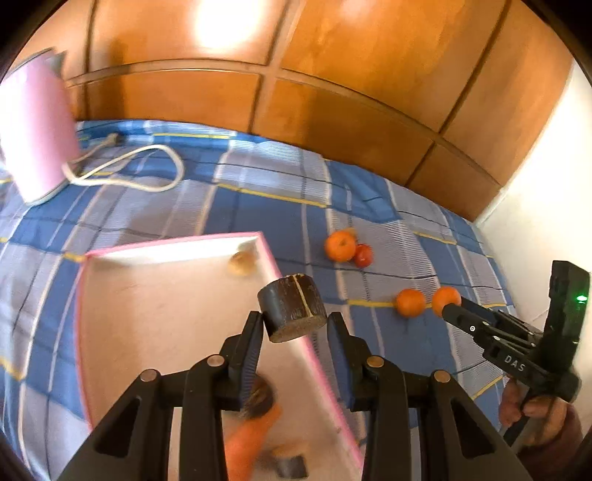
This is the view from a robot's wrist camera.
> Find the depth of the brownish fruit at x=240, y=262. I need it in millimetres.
214 millimetres
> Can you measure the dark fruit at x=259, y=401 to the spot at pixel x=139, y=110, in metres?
0.487 metres
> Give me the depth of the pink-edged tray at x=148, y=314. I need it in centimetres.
16.8 centimetres
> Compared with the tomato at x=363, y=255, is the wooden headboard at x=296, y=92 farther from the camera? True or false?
True
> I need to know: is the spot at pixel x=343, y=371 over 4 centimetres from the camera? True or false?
True
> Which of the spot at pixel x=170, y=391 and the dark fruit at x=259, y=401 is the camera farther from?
The dark fruit at x=259, y=401
